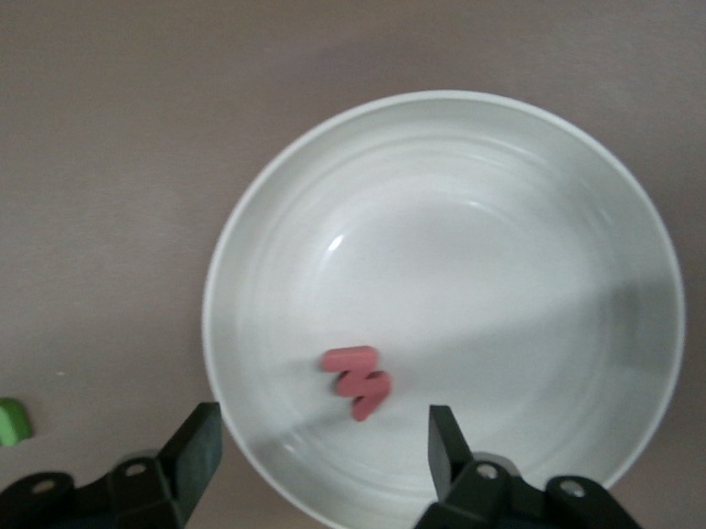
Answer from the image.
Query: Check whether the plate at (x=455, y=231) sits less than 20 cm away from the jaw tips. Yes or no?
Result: Yes.
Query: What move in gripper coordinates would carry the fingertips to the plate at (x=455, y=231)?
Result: 5.5 cm to the right, 7.1 cm up, 3.5 cm forward.
